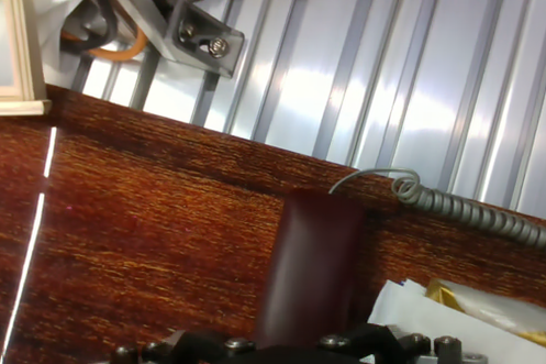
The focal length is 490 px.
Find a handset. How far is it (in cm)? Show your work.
Position in the image: (311, 267)
Edge pixels: (271, 265), (353, 285)
Span in pixels = sqrt((353 - 271)**2 + (285 - 265)**2) = 84 px
Actual span ~ 4.7 cm
Depth = focal length * actual span / span in pixels = 490 * 4.7 / 84 = 27.4 cm
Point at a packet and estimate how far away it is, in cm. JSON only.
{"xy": [500, 321], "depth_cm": 21.4}
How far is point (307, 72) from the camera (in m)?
0.312
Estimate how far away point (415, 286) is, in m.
0.253
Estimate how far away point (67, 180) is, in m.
0.303
